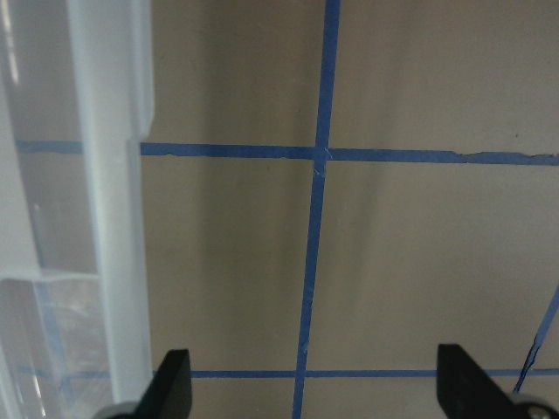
1. What distance separates the point at (287, 278) from the camera?
A. 36.3 cm B. 58.7 cm
A.
2. The point at (445, 90) is how far from the camera?
A. 14.0 cm B. 61.6 cm C. 29.4 cm
C.
3. The point at (360, 170) — depth?
A. 11.1 cm B. 18.8 cm C. 31.9 cm
C.
4. Straight-line distance, the point at (287, 278) to the point at (360, 170)?
A. 23.1 cm B. 6.0 cm C. 11.8 cm
C.
5. What's the camera's distance to the point at (164, 34)?
A. 7.0 cm B. 13.8 cm C. 52.6 cm D. 26.9 cm
D.
6. Work out how far the point at (188, 56) is from the camera's viewpoint.
A. 27.6 cm B. 7.3 cm C. 14.2 cm D. 53.9 cm
A.
